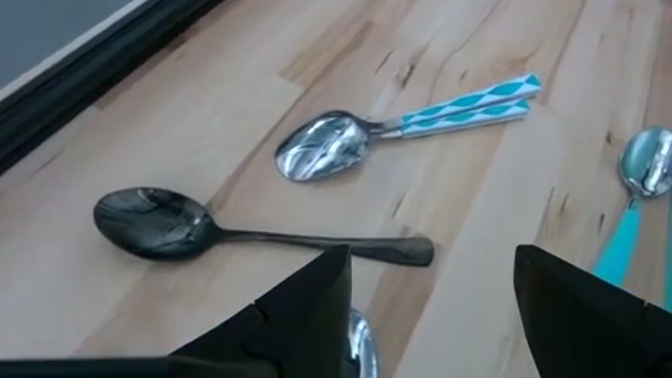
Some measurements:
If the turquoise-handled spoon at pixel 401,130 should be pushed toward the dark spoon at pixel 160,225, do the fingers go on its right or left side in the camera image?
right

Moving a pointer leftward across the image, is the dark spoon at pixel 160,225 reached after the turquoise-handled spoon at pixel 401,130?
yes

